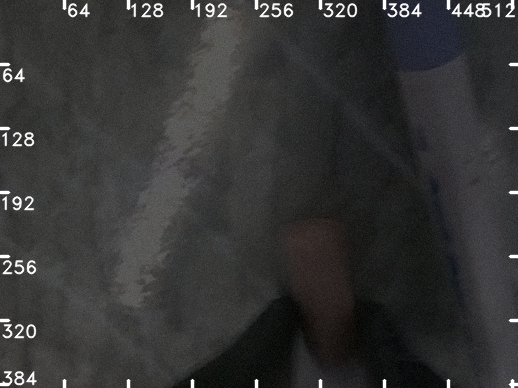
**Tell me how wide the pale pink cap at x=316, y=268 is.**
1.4 centimeters

